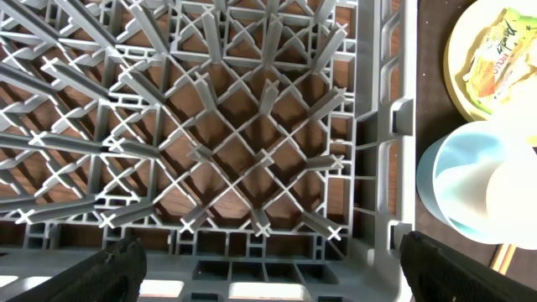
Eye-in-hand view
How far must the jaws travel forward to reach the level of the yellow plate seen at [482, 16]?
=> about 11.2 in
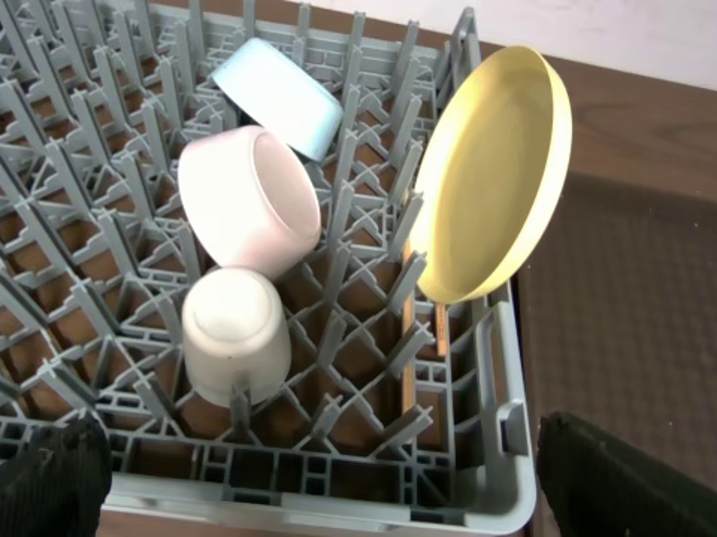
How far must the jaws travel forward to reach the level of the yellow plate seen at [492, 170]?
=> about 11.3 in
